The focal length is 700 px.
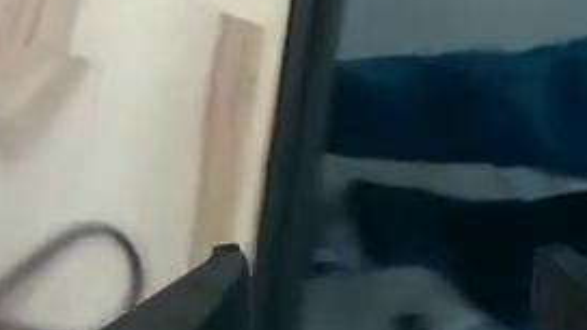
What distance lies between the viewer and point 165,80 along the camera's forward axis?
0.205 m

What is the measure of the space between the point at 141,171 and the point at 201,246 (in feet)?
0.095

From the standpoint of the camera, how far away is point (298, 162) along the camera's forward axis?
0.754 feet

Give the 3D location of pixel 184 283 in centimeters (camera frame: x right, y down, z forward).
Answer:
(-1.4, 1.5, 9.2)

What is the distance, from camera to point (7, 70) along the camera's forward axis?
0.597 feet

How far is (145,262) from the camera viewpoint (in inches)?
7.87

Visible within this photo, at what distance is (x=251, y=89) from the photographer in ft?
0.725

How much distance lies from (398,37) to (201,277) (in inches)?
53.15

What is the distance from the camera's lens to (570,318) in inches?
3.58

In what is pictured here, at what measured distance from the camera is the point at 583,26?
1.744 metres

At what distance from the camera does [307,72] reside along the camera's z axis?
0.233m

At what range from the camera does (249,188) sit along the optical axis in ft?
0.720

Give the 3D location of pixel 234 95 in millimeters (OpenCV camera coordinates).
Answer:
(-18, -21, 218)

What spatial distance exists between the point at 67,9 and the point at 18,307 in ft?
0.259

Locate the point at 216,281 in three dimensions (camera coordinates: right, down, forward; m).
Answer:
(-0.010, 0.015, 0.093)
